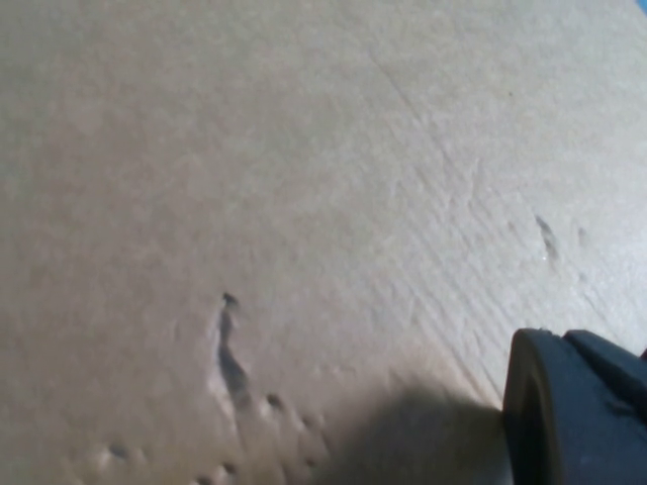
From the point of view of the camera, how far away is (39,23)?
0.428 ft

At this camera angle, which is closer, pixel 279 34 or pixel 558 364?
pixel 558 364

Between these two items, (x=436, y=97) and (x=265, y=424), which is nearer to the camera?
(x=265, y=424)

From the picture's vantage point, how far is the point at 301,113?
6.10 inches

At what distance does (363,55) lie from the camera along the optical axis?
17.6 cm

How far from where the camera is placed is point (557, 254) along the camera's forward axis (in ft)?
0.586

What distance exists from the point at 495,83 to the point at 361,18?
5.0 centimetres

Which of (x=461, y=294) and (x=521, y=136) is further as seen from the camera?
(x=521, y=136)

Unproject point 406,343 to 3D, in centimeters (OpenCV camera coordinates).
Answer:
(1.8, 2.1, 13.9)

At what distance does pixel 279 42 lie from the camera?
16.2 cm

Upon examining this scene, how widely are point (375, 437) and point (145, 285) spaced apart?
0.055 meters

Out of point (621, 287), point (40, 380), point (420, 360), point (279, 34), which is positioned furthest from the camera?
point (621, 287)

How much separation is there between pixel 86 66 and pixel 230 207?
4.2 cm

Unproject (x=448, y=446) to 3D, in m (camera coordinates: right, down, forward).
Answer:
(0.026, 0.042, 0.132)

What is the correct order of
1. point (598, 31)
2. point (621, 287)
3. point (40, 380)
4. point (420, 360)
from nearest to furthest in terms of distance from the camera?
point (40, 380) → point (420, 360) → point (621, 287) → point (598, 31)

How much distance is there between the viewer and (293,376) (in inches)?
4.81

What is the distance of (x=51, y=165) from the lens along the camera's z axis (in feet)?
0.387

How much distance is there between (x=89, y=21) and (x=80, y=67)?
0.013 m

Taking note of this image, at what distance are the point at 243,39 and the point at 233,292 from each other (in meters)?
0.070

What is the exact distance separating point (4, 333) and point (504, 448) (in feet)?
0.344

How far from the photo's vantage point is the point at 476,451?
135 mm

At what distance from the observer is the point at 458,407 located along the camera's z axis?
0.138 metres

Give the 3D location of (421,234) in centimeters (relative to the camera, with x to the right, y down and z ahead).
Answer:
(2.4, -0.4, 15.6)
